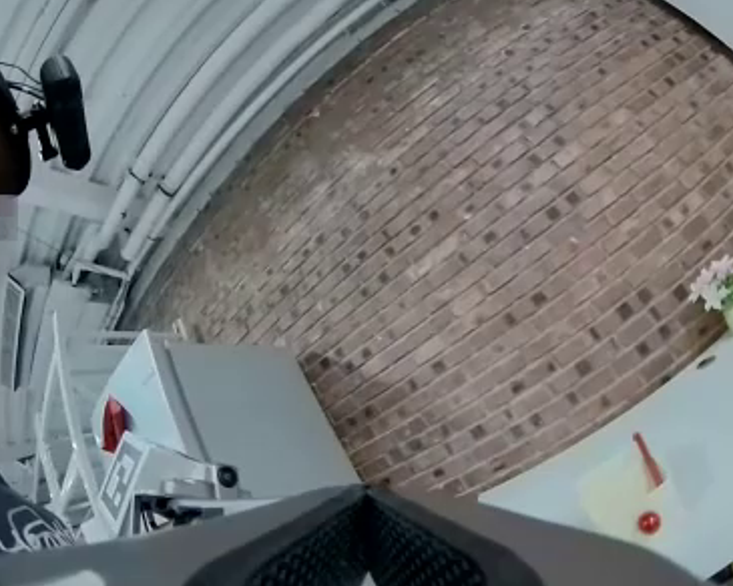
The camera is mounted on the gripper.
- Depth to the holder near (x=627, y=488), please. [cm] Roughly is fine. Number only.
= 38
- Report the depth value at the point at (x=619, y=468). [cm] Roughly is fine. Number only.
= 44
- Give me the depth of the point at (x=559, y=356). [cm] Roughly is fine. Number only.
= 77
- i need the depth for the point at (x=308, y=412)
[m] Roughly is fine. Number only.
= 0.93
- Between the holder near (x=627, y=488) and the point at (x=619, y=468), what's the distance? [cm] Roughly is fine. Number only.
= 7
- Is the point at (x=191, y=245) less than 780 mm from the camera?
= Nope.
